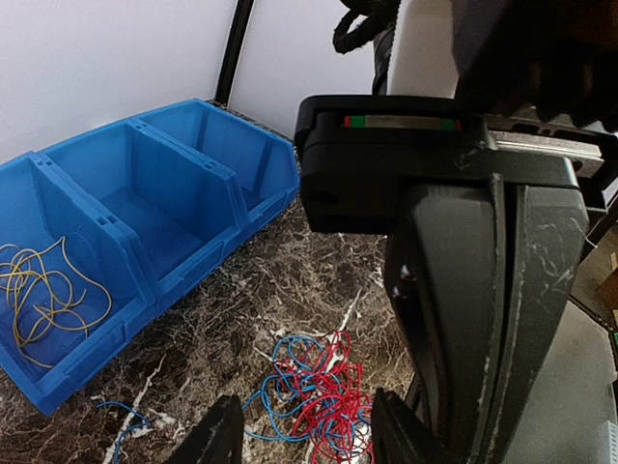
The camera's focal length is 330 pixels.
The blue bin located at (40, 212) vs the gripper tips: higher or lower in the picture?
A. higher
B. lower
A
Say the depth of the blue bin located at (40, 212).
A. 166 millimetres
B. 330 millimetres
B
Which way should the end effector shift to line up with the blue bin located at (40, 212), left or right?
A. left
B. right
A
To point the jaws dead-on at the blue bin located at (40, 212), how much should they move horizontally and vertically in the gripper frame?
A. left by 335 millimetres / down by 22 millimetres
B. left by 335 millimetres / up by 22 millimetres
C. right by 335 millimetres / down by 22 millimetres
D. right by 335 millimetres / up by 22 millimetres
A
